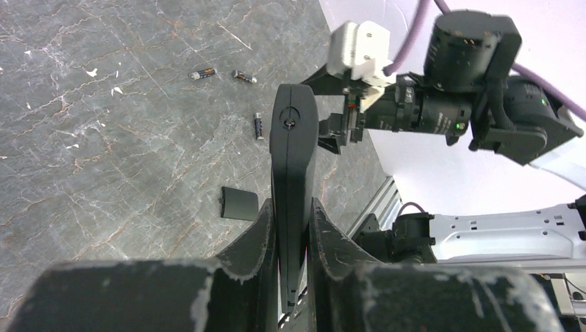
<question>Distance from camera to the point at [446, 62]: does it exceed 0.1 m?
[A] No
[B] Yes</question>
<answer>B</answer>
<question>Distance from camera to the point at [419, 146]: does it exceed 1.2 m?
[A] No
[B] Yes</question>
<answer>A</answer>
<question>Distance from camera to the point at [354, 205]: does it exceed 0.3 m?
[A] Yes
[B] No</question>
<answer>A</answer>
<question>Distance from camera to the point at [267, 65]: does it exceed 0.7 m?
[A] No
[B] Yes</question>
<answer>A</answer>
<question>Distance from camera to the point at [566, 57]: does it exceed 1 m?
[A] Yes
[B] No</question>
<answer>B</answer>
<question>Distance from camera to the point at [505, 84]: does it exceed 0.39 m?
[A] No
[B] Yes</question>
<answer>A</answer>
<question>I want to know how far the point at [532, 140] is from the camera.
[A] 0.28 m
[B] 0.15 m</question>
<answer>A</answer>
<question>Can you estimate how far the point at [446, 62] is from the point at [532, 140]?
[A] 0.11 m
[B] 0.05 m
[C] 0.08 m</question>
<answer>A</answer>
